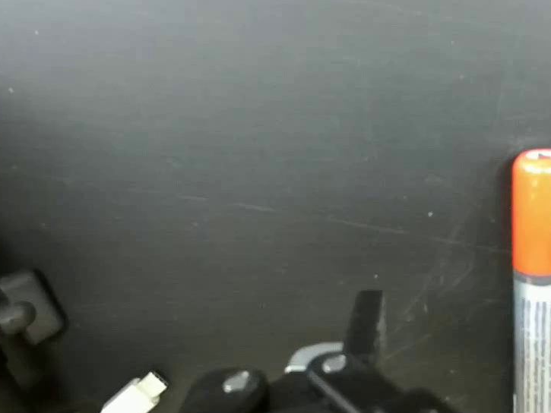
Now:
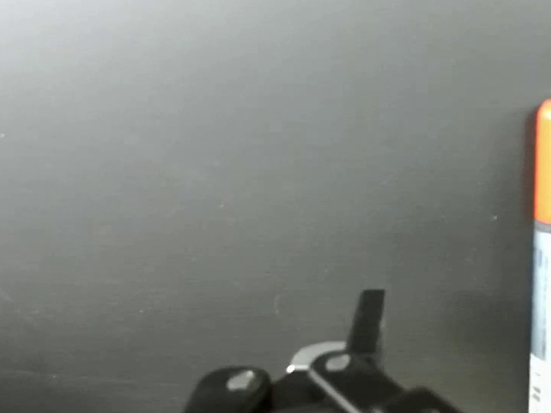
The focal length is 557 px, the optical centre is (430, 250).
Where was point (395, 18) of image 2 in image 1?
out of view
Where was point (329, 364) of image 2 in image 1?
on the gripper
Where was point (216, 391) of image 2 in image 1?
on the gripper
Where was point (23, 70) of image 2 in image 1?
out of view
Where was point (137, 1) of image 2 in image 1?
out of view
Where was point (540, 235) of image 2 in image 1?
moved
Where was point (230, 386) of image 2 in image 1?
on the gripper
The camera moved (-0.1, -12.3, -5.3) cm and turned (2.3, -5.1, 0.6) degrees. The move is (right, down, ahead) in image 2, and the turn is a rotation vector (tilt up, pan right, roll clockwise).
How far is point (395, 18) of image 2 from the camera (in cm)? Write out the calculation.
In image 1: out of view, so can't triangulate
Depth by eye ≈ 16.5 cm
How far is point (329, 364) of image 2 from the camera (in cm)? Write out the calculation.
In image 1: it moves with the camera, so can't triangulate
Depth by eye ≈ 11.4 cm
